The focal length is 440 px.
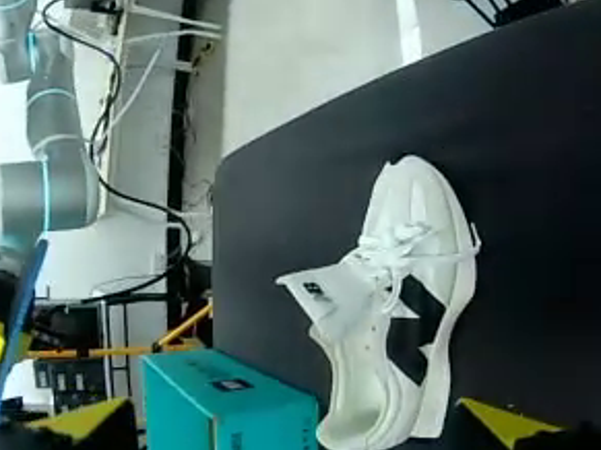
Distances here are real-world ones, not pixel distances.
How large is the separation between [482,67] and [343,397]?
0.351m

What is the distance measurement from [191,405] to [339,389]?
0.576 m

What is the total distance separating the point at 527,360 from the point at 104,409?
13.68 inches

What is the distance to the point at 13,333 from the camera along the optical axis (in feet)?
0.869

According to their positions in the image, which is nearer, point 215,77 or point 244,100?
point 244,100

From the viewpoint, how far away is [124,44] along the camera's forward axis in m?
2.817

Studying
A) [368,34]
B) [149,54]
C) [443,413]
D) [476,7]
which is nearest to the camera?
[443,413]

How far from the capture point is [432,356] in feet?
1.247

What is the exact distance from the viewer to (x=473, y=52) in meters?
0.385

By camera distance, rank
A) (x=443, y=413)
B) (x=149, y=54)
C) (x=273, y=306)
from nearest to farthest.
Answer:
(x=443, y=413)
(x=273, y=306)
(x=149, y=54)

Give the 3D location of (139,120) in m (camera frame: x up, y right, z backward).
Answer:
(0.870, -1.309, -3.329)

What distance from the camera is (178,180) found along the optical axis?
3.495m

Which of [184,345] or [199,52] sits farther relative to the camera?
[199,52]

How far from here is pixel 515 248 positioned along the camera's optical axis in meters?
0.346

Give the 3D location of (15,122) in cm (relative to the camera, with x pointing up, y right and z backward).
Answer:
(81.1, -213.5, -271.3)

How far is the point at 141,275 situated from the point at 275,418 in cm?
297.7

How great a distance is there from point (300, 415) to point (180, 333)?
7.359ft

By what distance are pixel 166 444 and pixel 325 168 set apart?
2.193 feet

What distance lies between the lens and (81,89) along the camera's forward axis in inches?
117.56

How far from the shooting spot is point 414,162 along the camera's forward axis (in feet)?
1.286

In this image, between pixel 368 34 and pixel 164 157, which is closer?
pixel 368 34

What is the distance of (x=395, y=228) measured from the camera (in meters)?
0.377

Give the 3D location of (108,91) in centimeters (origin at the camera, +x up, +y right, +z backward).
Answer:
(105.8, -147.9, -304.5)
